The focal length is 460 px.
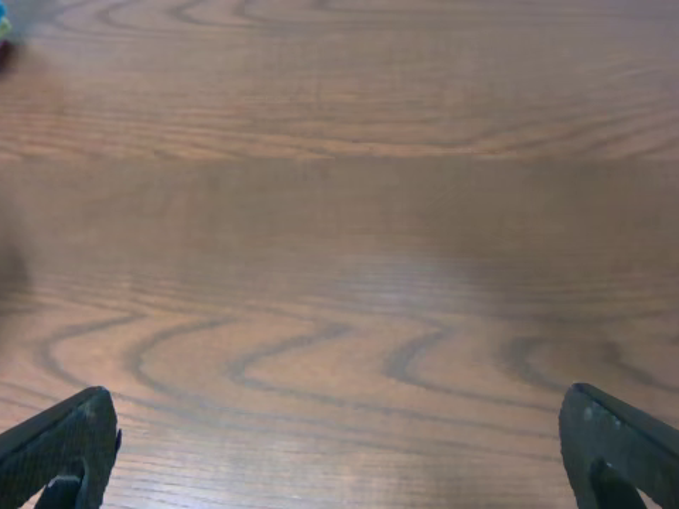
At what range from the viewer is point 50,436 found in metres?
0.074

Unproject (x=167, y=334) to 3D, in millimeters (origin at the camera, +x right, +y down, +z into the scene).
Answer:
(-157, 73, 417)

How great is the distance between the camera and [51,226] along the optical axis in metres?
0.482

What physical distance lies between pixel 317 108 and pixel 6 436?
18.85 inches

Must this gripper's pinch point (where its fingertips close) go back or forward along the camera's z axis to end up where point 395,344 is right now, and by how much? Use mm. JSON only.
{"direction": "forward", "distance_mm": 295}

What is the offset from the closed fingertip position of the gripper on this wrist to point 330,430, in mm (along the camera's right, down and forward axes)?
(-6, 106, 272)

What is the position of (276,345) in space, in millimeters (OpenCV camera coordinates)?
(-55, 80, 401)

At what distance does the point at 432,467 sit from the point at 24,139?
57.4 cm

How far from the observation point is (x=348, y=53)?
0.538m

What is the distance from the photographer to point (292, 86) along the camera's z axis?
0.526 meters

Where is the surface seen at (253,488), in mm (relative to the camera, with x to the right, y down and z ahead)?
(-67, 182, 355)

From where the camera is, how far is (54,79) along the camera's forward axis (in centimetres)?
58.0

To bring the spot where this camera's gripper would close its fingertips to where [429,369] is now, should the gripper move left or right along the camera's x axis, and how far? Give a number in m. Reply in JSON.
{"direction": "right", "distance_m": 0.075}

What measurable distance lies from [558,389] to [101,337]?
0.399 m

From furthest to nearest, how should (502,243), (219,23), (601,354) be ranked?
(219,23)
(502,243)
(601,354)

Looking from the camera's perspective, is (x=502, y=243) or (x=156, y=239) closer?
(x=502, y=243)

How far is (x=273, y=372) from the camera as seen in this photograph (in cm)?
39.1

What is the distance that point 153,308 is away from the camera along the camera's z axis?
42.8cm

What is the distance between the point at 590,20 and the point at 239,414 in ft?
1.831

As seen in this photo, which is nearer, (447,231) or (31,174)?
(447,231)

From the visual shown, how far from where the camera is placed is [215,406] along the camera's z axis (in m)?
0.385

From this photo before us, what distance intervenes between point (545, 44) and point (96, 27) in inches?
22.62

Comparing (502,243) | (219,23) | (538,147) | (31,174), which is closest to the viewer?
(502,243)

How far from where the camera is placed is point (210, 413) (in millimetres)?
383

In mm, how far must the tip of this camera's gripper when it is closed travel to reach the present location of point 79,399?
48

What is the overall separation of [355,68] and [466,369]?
353mm

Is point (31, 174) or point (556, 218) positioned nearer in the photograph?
point (556, 218)
